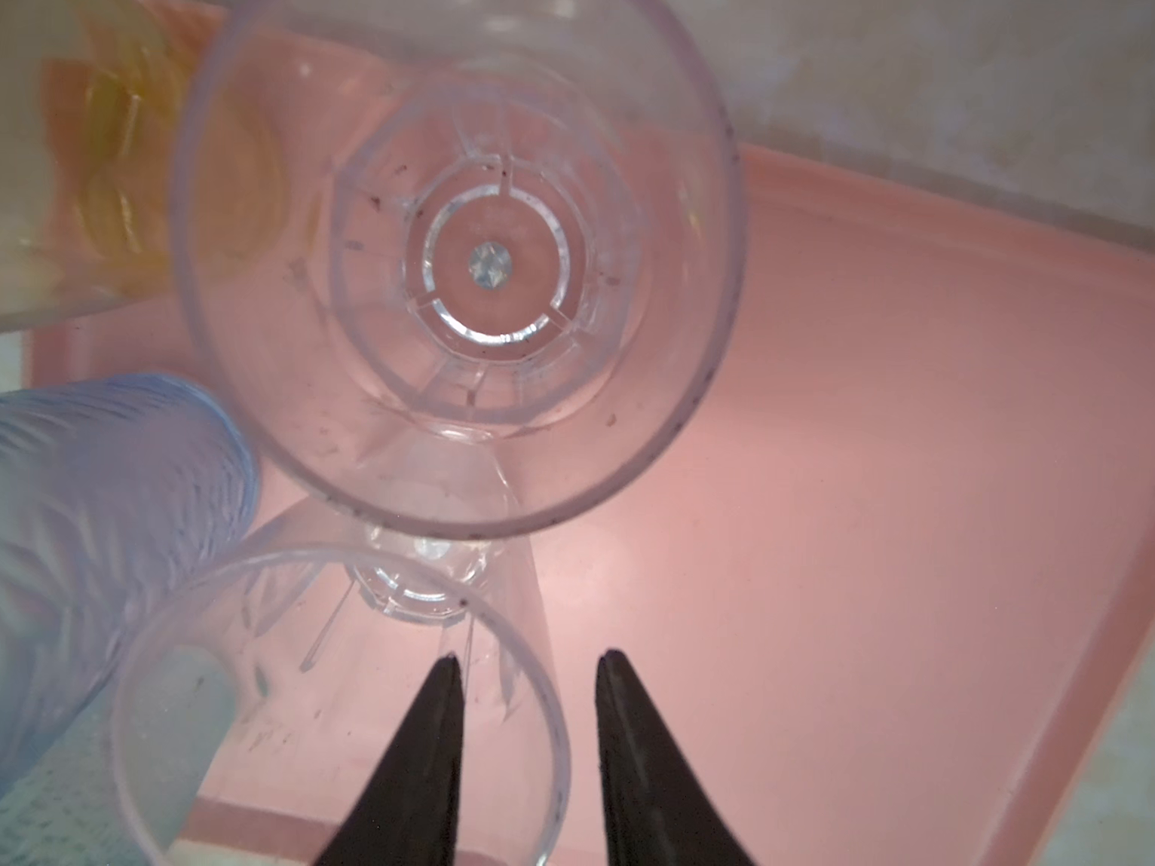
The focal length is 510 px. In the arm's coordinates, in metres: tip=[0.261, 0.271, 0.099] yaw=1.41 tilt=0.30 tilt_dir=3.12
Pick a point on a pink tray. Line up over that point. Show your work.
Pink tray: at (882, 575)
Spot straight below the gripper: (533, 503)
Error right in the picture ≈ 0.125 m
Error up in the picture ≈ -0.025 m
Picture right, in the arm's axes = (cos(yaw), sin(yaw)) = (cos(1.41), sin(1.41)) = (0.160, 0.987)
Picture up, in the arm's axes = (-sin(yaw), cos(yaw)) = (-0.987, 0.160)
Move = error right × picture right + error up × picture up = 0.125 × (0.160, 0.987) + (-0.025) × (-0.987, 0.160) = (0.045, 0.119) m
Goal = tip + move = (0.261, 0.271) + (0.045, 0.119) = (0.306, 0.390) m
Length of the move = √(0.045² + 0.119²) = 0.127 m
Lined up already (within 0.02 m)? 0.127 ≥ 0.02, so no
